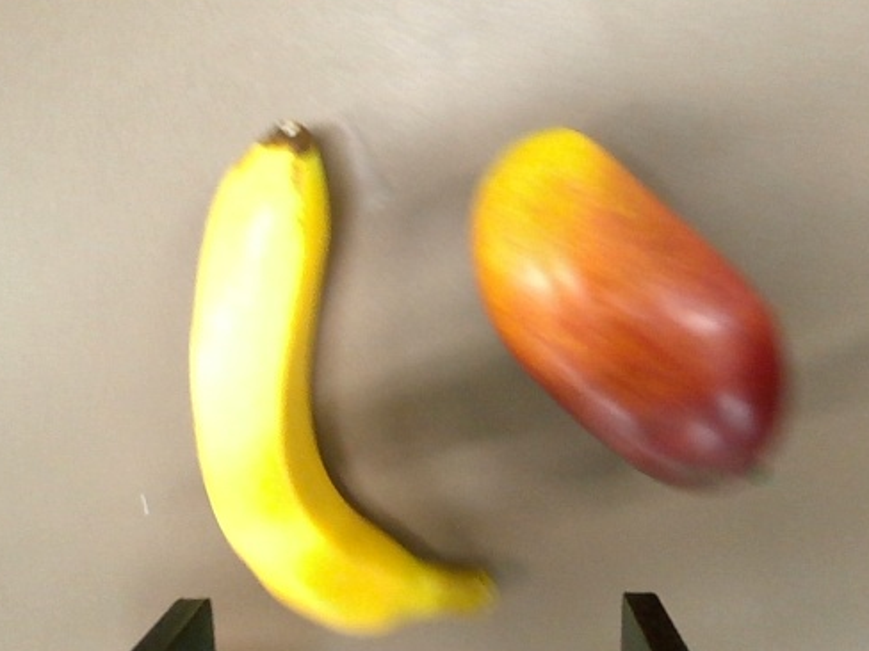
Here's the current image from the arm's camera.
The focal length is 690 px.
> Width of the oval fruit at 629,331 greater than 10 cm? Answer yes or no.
No
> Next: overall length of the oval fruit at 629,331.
11.2 cm
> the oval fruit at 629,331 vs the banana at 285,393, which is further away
The banana
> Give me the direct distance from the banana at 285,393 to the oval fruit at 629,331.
11.4 cm
